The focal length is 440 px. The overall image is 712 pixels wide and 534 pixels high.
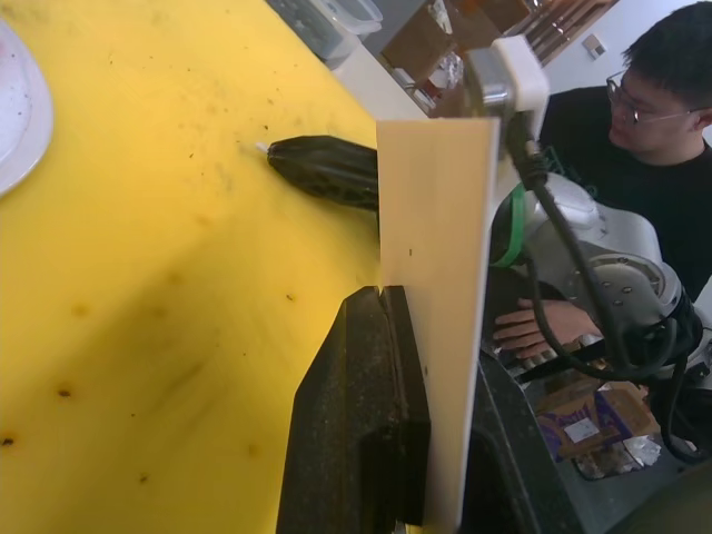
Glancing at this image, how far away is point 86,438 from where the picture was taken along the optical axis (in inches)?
4.09

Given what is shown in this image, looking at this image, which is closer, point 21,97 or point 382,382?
point 382,382

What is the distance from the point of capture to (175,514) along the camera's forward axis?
10.8 cm

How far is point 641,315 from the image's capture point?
0.268 m

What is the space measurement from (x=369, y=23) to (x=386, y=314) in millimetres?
412

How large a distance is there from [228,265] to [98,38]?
0.118m

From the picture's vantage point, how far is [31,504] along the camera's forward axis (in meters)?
0.091

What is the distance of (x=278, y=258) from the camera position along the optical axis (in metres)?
0.191

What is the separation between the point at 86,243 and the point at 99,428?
56 millimetres

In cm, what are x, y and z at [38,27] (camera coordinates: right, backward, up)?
(-12.3, -16.8, 9.3)

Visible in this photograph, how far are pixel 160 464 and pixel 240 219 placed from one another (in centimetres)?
10.4

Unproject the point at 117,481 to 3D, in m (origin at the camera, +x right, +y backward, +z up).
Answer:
(-0.057, -0.103, -0.050)

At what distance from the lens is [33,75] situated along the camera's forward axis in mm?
142

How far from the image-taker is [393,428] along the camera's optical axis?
6.0 cm

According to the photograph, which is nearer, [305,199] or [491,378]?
[491,378]

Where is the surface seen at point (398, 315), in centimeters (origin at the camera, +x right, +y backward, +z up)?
(0.7, -7.5, -0.8)

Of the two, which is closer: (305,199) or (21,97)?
(21,97)

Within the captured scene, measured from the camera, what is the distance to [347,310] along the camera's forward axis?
8.1 centimetres

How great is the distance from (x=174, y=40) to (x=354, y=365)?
9.03 inches

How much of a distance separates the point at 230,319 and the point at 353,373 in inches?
3.84

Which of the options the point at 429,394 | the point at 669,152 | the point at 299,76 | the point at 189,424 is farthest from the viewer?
the point at 669,152

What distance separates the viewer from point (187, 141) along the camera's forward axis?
0.192 meters

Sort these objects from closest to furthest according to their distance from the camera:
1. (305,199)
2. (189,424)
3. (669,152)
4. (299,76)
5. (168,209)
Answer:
(189,424), (168,209), (305,199), (299,76), (669,152)
